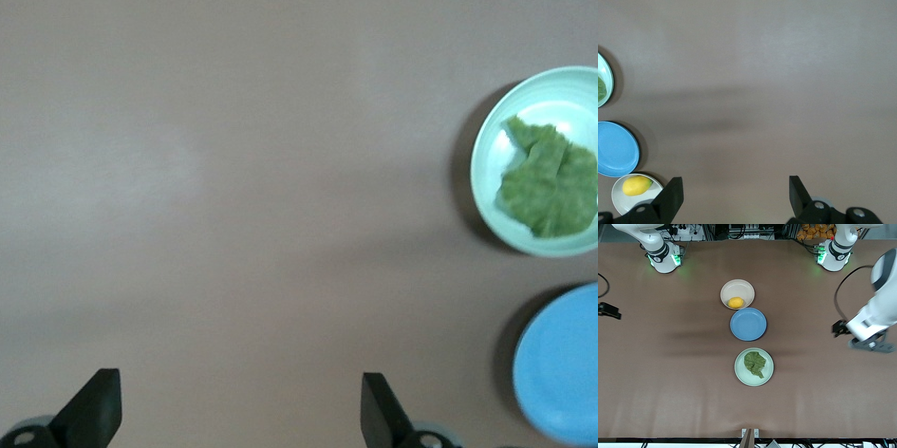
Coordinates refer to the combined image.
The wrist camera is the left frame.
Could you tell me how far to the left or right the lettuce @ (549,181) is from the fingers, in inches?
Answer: Approximately 12.3 in to the right.
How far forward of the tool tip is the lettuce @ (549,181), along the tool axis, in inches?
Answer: That'd be 11.0 in.
